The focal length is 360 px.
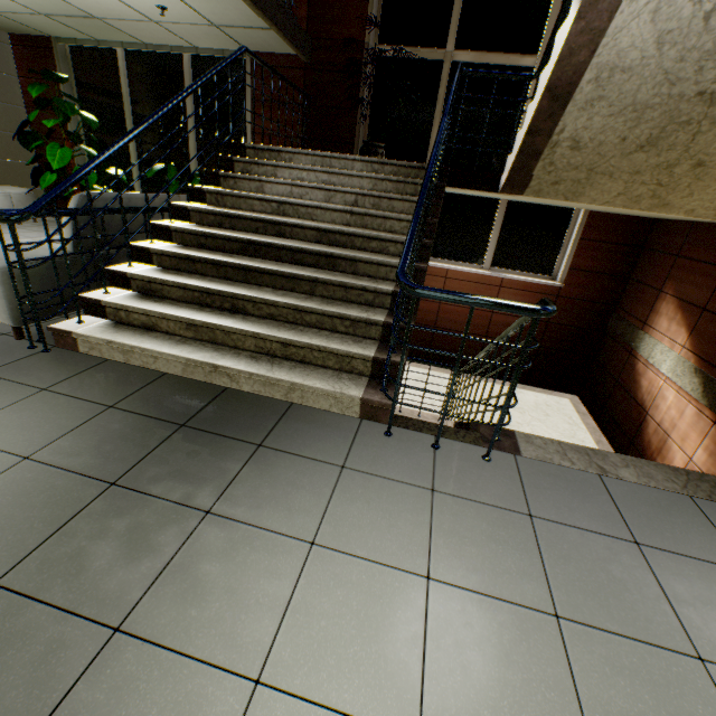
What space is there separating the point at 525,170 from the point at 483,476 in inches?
124

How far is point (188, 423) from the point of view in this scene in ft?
7.13

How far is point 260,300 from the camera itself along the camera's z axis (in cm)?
288

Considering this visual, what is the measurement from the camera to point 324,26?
225 inches

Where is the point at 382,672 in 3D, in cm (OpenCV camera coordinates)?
(8, 102, 116)

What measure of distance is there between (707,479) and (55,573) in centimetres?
348

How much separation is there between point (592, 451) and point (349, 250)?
2537mm

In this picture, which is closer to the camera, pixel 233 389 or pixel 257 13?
pixel 233 389

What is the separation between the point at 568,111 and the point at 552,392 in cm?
545

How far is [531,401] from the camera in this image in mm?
6676

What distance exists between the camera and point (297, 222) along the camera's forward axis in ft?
11.3

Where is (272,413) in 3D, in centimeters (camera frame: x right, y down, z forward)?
(-57, 37, 237)

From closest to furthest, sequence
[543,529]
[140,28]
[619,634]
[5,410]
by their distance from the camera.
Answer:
[619,634], [543,529], [5,410], [140,28]

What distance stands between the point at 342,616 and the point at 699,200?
186 inches

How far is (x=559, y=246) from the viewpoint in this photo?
6.31 m

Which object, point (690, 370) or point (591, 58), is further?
point (690, 370)

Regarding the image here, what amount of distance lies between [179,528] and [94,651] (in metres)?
0.46

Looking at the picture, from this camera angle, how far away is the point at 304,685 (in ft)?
3.63

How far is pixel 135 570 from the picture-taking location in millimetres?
1357

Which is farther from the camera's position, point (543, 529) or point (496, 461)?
point (496, 461)

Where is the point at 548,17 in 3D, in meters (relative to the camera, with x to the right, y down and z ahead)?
(2.76, -4.92, 5.17)

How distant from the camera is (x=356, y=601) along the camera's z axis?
1351mm

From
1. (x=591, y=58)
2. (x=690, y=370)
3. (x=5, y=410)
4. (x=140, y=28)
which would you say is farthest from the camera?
(x=140, y=28)
